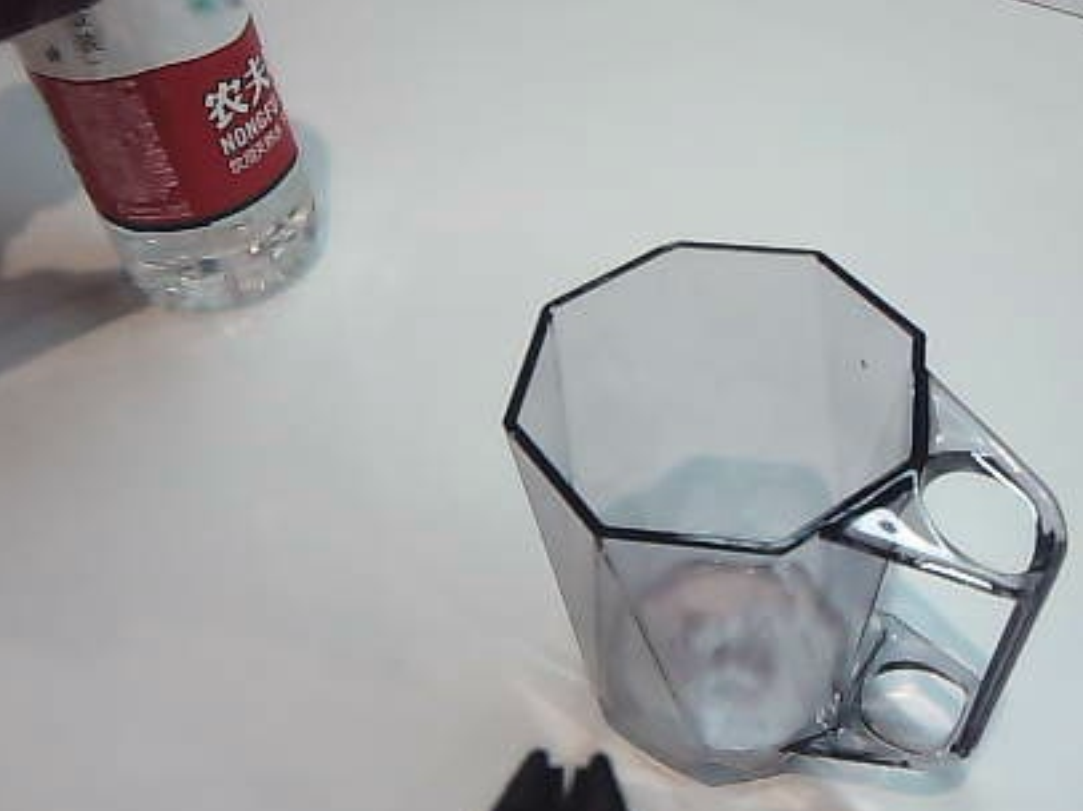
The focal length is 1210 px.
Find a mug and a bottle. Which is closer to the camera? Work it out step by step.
Mug: at (740, 502), depth ≈ 29.5 cm
Bottle: at (169, 100), depth ≈ 34.1 cm
Depths: 29.5 < 34.1
Answer: mug
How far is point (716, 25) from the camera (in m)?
0.503
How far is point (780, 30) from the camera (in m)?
0.498
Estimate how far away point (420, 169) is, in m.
0.442
